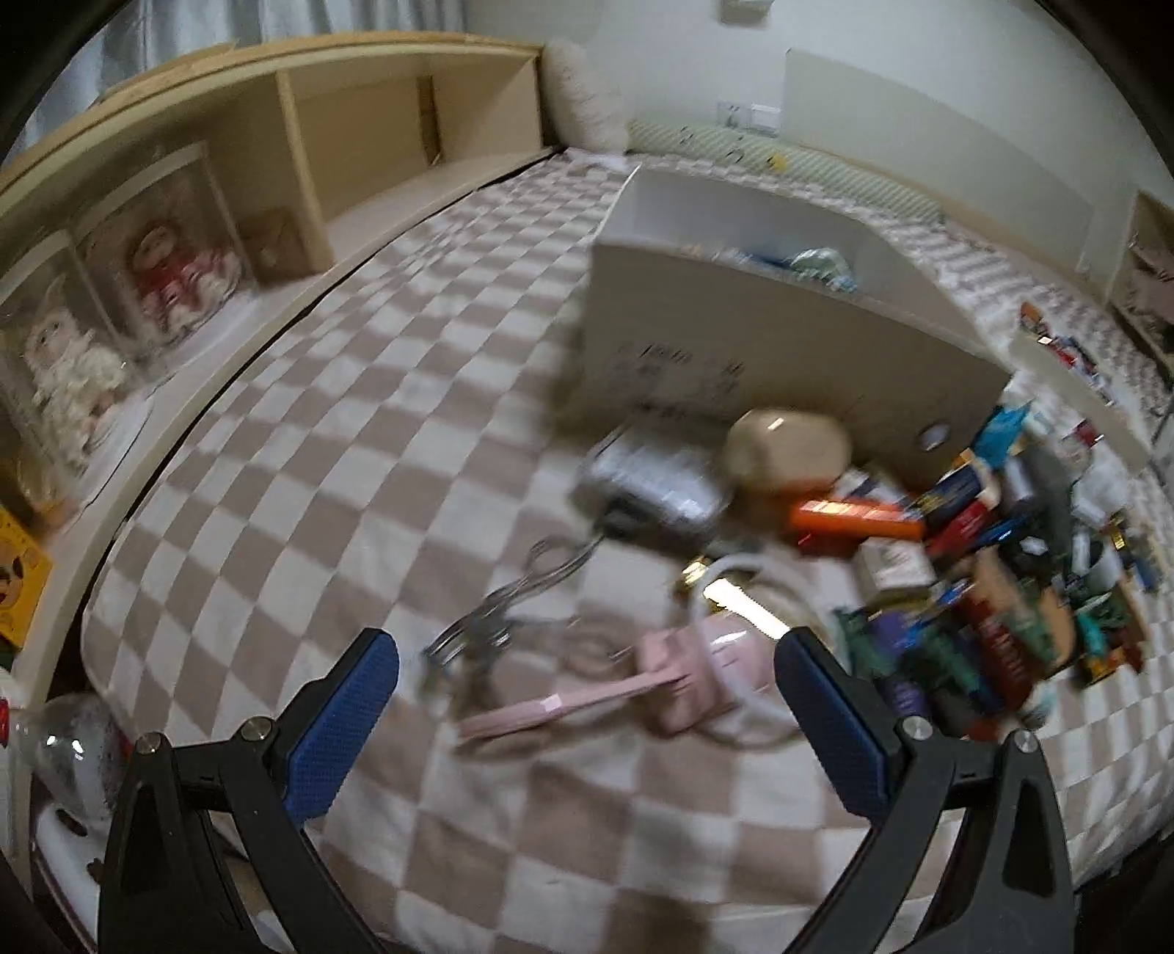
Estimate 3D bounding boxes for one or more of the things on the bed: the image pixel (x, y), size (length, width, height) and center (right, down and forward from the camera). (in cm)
pink plastic razor: [674, 666]; [12.0, 3.7, 2.1]; [1.3, 8.2, 15.0] cm

